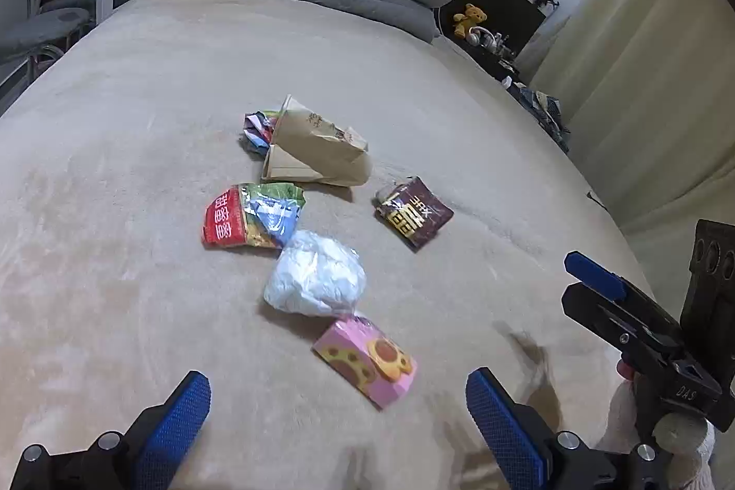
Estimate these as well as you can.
1. In a mirror-image copy of this photo, is the dark brown packet at (414, 212) to the left or right of the crumpled colourful wrapper?
(A) right (B) left
B
2. If someone viewed this photo upside down, would the crumpled colourful wrapper look lower than the dark brown packet at (414, 212) to them?
(A) no (B) yes
B
3. If someone viewed this photo upside down, would the crumpled colourful wrapper look higher than the dark brown packet at (414, 212) to them?
(A) yes (B) no
B
4. If I tell a helper to swap the dark brown packet at (414, 212) with the crumpled colourful wrapper, in which direction would they carry the dark brown packet at (414, 212) across the image, left or right?
(A) right (B) left
B
